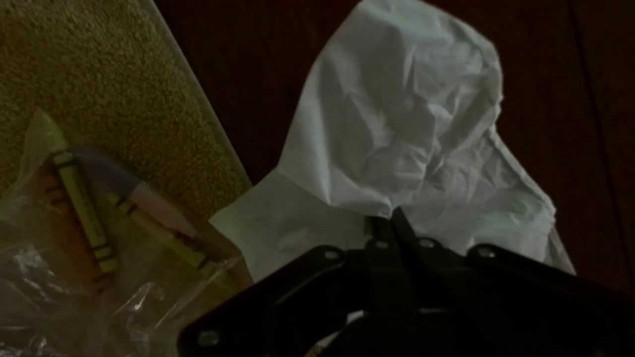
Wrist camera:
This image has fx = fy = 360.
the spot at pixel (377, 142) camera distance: 145 mm
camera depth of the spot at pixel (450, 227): 161 mm
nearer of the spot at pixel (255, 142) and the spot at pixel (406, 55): The spot at pixel (406, 55)
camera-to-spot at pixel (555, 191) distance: 189 mm
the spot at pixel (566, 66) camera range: 175 mm
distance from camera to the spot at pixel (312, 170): 142 mm
